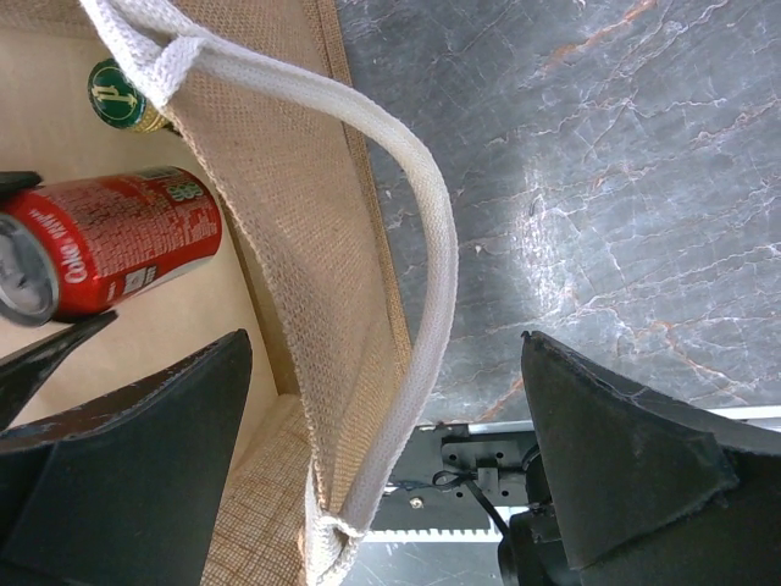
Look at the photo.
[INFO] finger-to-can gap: 147 millimetres
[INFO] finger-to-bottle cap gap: 136 millimetres
